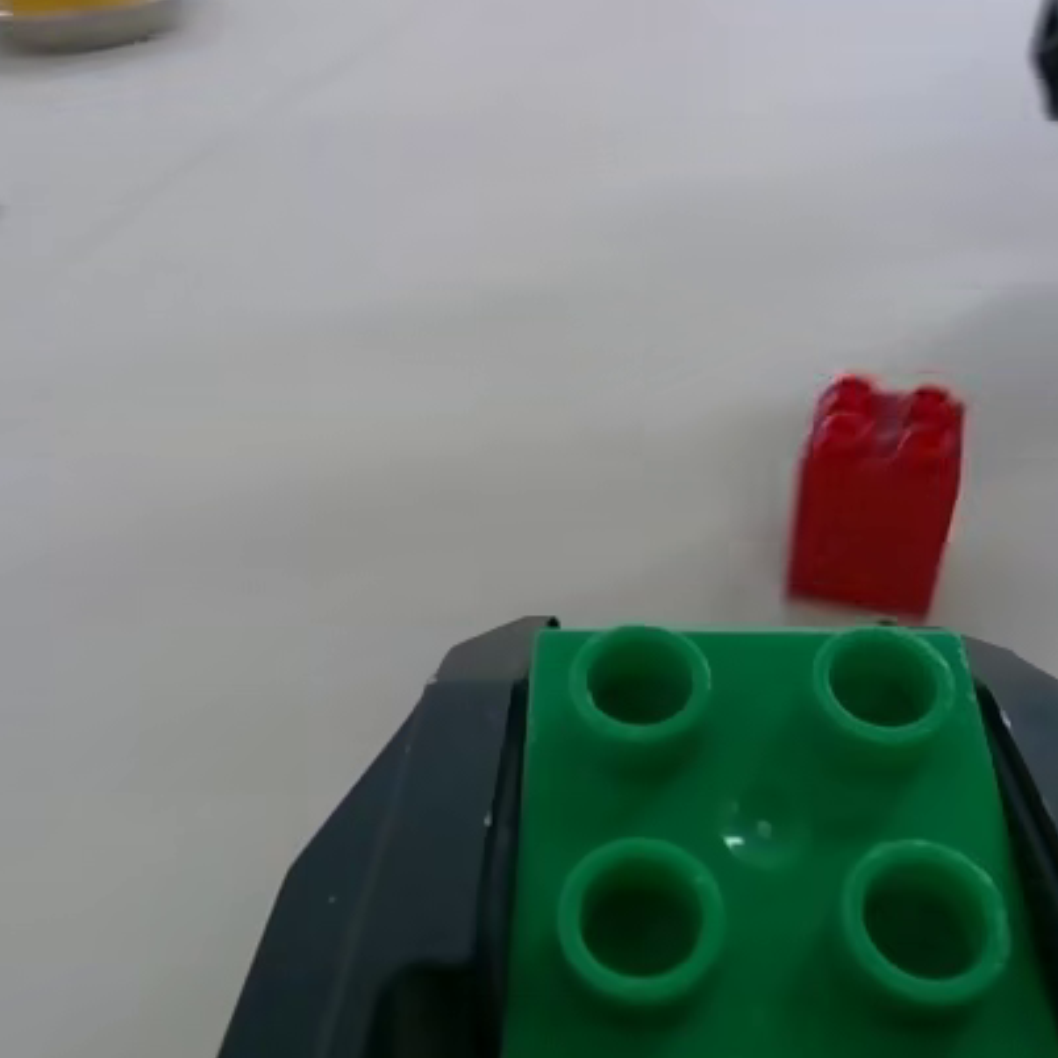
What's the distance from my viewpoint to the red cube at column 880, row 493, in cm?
approx. 21.3 centimetres

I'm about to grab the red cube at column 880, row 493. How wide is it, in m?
approx. 0.033 metres

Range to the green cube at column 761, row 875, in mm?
approx. 66 millimetres

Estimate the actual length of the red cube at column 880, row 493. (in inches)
approx. 1.9 inches

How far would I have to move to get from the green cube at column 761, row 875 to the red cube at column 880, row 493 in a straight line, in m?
approx. 0.157 metres

